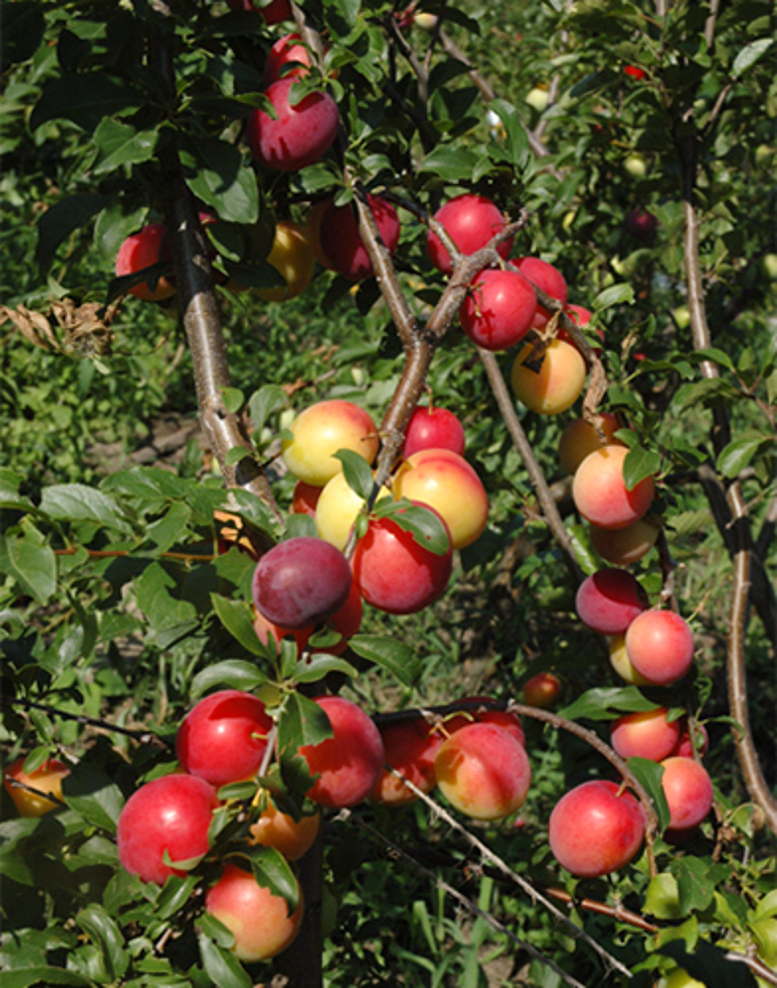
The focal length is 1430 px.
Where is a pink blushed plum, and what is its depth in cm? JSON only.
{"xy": [345, 755], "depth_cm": 49.3}
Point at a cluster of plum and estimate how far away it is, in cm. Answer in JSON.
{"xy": [339, 781], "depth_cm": 49.1}
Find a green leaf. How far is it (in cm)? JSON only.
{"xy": [84, 99], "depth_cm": 52.9}
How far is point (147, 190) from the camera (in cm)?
56.7
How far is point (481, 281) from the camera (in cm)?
56.4
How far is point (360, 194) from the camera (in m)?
0.58
